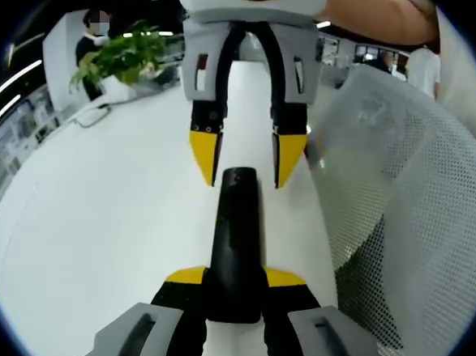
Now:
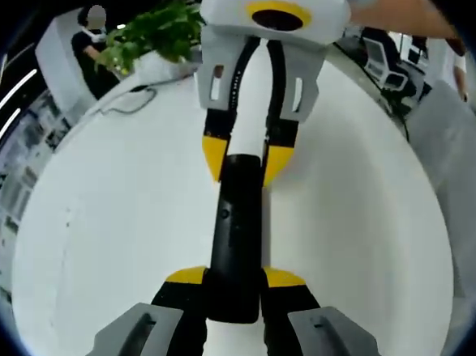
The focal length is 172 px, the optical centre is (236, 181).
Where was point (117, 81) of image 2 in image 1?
[101, 93]
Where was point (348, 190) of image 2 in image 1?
[166, 195]
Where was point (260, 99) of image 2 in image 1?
[163, 120]
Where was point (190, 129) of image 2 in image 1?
[105, 144]
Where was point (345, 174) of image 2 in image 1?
[174, 181]
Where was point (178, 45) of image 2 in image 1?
[131, 71]
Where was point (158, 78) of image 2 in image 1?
[118, 98]
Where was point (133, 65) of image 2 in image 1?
[100, 84]
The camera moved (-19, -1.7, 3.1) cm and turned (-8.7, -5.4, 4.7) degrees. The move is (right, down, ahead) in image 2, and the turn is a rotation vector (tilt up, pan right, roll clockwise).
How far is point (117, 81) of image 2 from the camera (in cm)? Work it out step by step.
In image 1: (101, 93)
Lens distortion: too large to triangulate
Depth ≈ 87.2 cm
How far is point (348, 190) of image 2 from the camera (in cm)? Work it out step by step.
In image 1: (166, 195)
Lens distortion: too large to triangulate
Depth ≈ 16.4 cm
